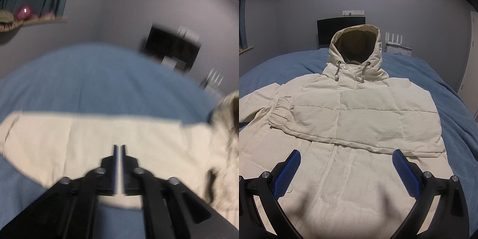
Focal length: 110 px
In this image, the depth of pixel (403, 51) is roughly 132.5 centimetres.
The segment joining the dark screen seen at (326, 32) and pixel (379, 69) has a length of 158.1 centimetres.
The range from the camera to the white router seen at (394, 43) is 133.1 centimetres.
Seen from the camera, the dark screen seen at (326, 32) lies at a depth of 131.0 centimetres.
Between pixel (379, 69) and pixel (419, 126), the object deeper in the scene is pixel (379, 69).
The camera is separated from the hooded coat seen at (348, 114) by 25.9 centimetres.
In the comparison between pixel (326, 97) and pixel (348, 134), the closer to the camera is pixel (348, 134).
